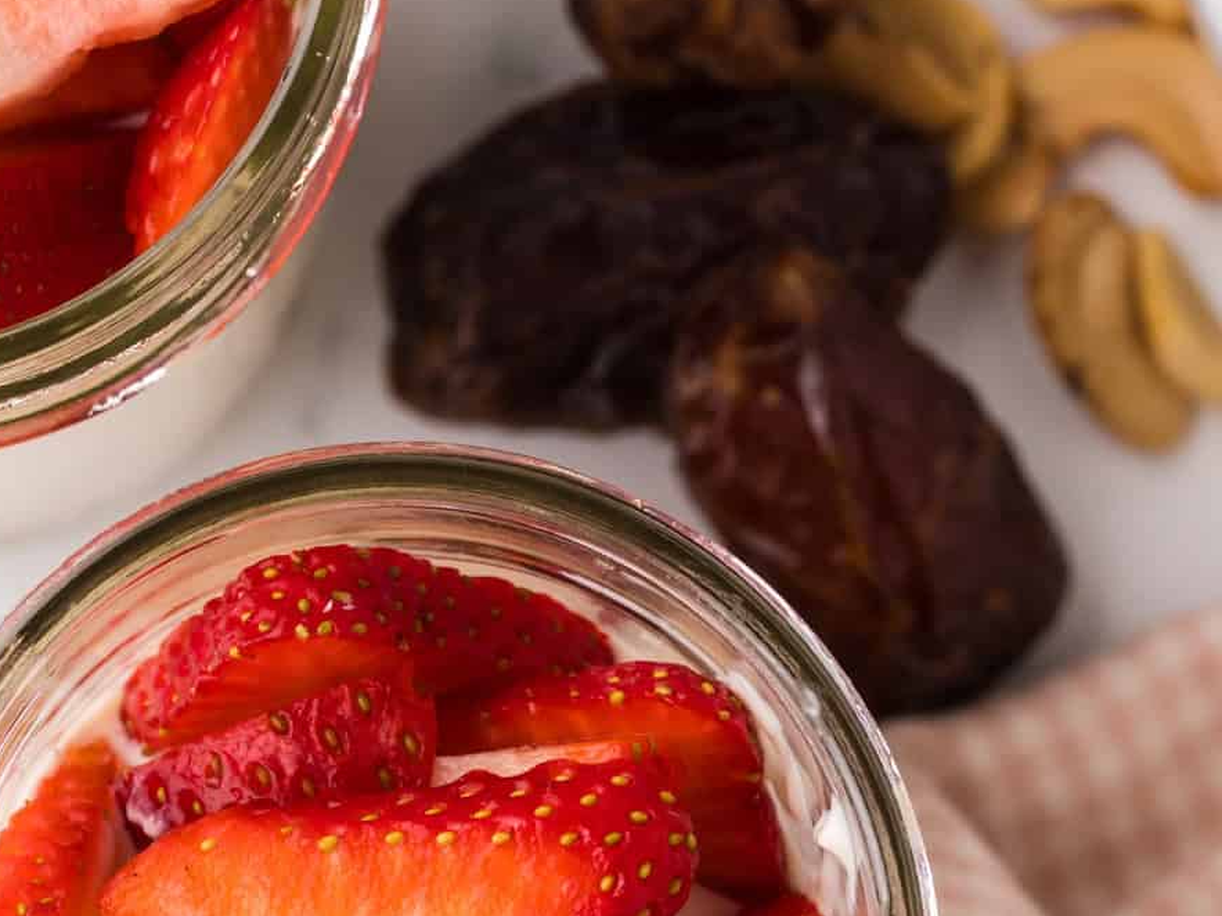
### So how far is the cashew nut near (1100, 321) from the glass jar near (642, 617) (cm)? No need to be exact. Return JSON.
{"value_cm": 9}

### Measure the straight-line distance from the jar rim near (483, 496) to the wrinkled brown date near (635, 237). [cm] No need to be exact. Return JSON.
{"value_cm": 7}

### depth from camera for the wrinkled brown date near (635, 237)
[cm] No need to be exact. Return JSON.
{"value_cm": 37}

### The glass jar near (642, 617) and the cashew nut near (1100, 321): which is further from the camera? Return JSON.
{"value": "cashew nut"}

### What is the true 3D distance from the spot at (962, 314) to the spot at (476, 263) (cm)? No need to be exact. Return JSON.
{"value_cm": 5}

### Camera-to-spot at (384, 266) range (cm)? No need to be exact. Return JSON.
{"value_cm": 39}

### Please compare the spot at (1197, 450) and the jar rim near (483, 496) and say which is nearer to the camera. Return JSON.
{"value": "jar rim near (483, 496)"}

